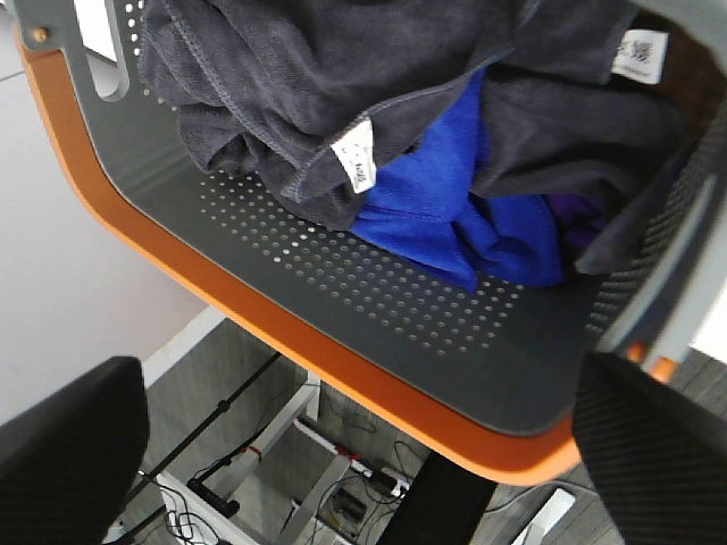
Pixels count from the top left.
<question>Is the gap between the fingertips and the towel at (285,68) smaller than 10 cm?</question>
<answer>no</answer>
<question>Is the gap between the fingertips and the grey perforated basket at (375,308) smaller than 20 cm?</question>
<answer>no</answer>
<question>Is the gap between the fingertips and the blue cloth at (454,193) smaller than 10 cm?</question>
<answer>no</answer>
